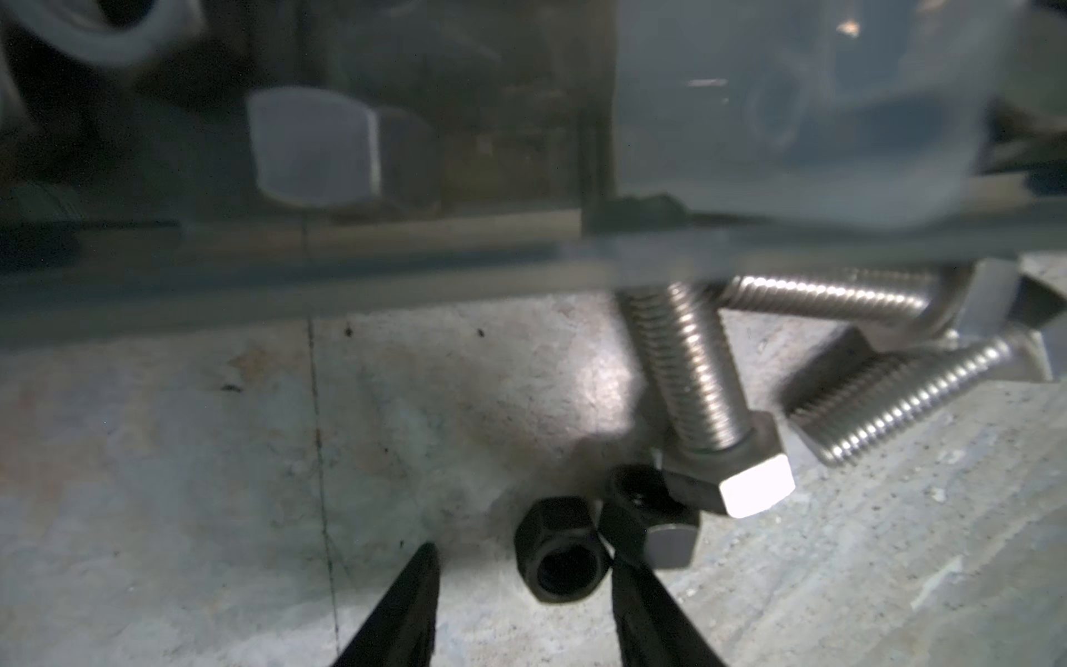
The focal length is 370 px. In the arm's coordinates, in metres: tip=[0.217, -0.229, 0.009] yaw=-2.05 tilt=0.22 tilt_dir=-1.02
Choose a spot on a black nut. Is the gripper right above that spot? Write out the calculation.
Black nut: at (563, 557)
Where the gripper would land: (521, 558)
Gap right in the image ~ 0.010 m
Gap up in the image ~ 0.003 m
Image right, in the arm's axes = (cos(yaw), sin(yaw)) = (cos(-2.05), sin(-2.05)) = (-0.461, -0.887)
Image up, in the arm's axes = (-sin(yaw), cos(yaw)) = (0.887, -0.461)
Move = gap right * image right + gap up * image up = 0.010 * (-0.461, -0.887) + 0.003 * (0.887, -0.461) = (-0.002, -0.010) m
New position = tip + move = (0.217, -0.229) + (-0.002, -0.010) = (0.215, -0.239) m
Distance to move = sqrt((-0.002)**2 + (-0.010)**2) = 0.010 m
Lined up (within 0.02 m)? 0.010 < 0.02, so yes
